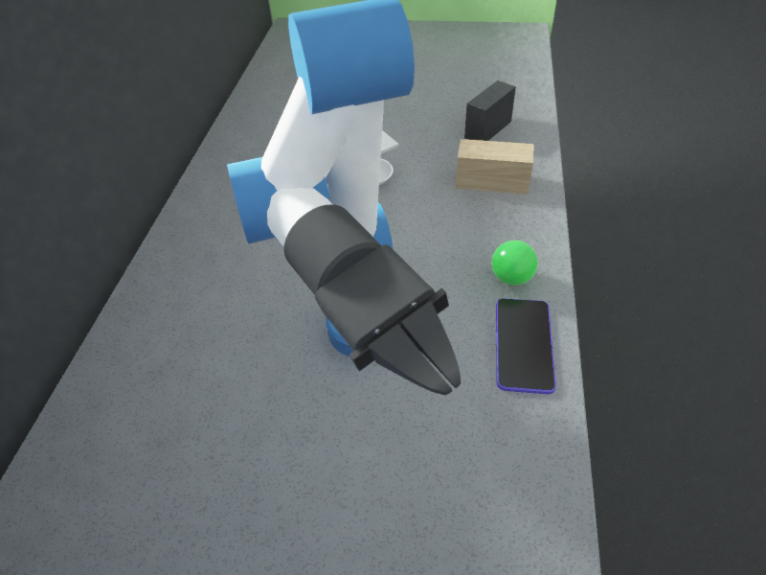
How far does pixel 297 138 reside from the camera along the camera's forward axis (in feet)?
1.602

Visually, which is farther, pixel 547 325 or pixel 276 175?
pixel 547 325

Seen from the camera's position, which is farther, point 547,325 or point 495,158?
point 495,158

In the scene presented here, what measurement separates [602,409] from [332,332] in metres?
1.028

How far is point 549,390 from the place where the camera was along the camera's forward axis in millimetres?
762

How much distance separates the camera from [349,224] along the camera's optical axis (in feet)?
1.579

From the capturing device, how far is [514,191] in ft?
3.411

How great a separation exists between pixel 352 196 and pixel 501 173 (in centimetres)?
50.0

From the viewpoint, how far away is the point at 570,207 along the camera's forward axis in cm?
210.8

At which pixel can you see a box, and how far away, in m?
(489,111), 1.099 m

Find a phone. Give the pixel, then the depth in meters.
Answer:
(524,347), 0.809 meters

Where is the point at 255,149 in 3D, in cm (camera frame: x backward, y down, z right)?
(-116.8, -27.3, -25.2)

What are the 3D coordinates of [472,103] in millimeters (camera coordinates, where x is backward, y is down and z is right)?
(-1100, -340, 166)

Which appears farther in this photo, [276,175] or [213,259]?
[213,259]

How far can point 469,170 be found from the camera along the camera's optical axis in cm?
102.4

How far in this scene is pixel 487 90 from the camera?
1129mm

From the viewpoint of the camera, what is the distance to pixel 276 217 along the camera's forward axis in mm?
514

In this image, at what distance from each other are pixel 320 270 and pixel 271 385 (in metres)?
0.378

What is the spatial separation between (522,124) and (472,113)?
13.6cm
